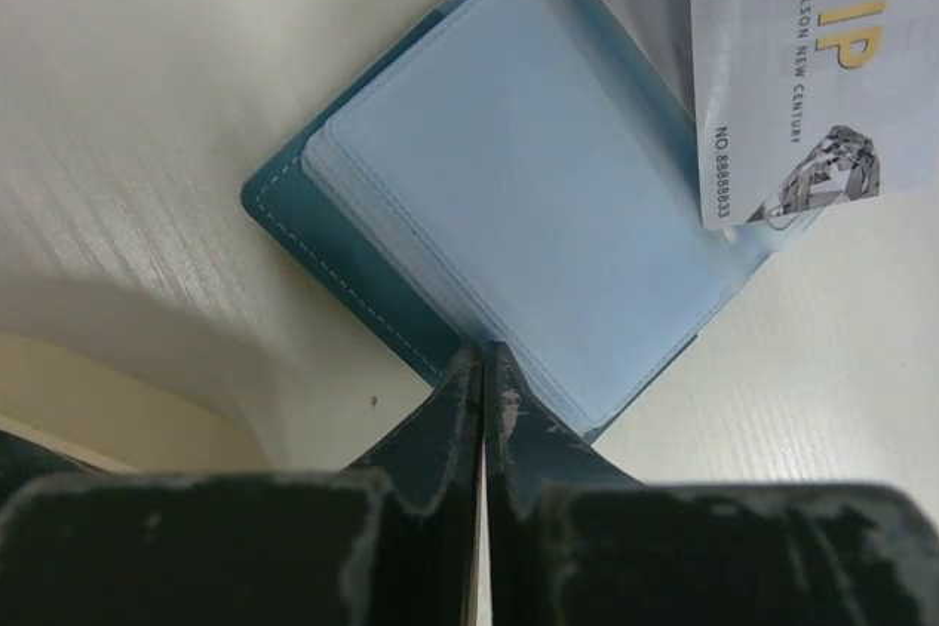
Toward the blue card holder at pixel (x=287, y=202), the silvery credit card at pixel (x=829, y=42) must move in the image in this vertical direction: down.
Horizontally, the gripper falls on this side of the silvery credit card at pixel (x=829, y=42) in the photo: left
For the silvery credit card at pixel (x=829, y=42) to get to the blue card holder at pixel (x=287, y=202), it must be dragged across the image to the left.
